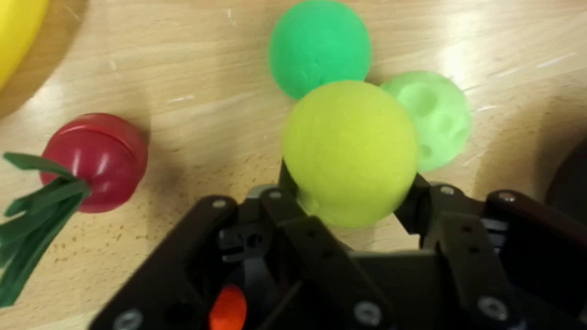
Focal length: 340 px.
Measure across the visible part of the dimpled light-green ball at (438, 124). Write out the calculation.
True size ≈ 5.8 cm
Opposite edges: (414, 71), (453, 158)
Apparent size = √((453 - 414)² + (158 - 71)²) = 95 px
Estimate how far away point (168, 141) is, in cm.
22.9
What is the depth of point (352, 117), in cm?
13.1
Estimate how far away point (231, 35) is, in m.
0.22
